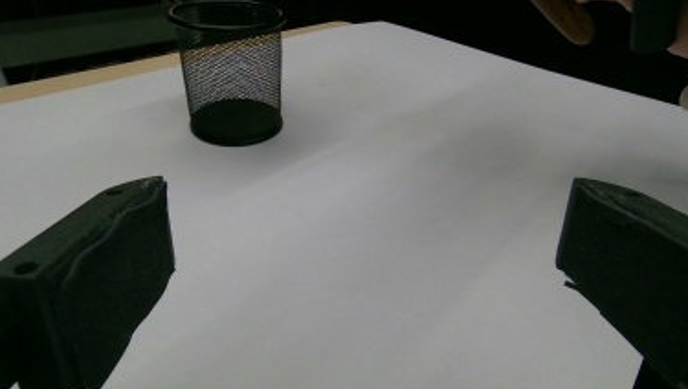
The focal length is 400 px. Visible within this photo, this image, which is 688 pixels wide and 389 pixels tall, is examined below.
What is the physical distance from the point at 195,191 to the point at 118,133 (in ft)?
0.380

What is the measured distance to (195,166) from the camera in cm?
30.9

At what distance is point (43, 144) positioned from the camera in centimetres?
31.5

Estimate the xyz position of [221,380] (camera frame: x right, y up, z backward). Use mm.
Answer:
(-55, -84, -178)

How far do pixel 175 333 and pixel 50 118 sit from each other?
0.901ft

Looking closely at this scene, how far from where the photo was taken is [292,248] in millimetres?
248

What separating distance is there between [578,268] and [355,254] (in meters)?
0.170

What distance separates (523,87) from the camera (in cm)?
50.5

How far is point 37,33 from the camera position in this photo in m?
1.390

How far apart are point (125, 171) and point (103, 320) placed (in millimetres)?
264

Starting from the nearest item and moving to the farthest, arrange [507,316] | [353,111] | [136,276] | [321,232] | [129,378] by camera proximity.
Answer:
[136,276] → [129,378] → [507,316] → [321,232] → [353,111]

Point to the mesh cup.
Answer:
[228, 72]

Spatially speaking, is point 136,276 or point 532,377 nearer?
point 136,276

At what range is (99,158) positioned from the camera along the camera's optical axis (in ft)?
1.006

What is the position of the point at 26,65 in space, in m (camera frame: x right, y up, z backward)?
(-1.194, 0.487, -1.456)

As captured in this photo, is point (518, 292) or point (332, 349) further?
point (518, 292)

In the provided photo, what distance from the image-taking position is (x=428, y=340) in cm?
20.4

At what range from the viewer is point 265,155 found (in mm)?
330
